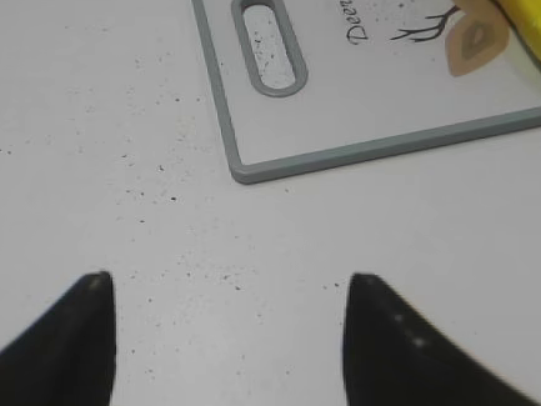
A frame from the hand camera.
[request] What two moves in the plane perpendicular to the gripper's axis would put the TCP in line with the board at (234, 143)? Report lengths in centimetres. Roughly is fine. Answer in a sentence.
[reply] To line the gripper up with the board at (234, 143) in its own frame, it should move 1 cm to the right and 6 cm down.
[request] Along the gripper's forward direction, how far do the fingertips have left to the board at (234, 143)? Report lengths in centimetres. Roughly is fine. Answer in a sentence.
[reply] For the fingertips to be even with the board at (234, 143), the arm must advance 28 cm.
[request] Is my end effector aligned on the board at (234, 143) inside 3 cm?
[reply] no
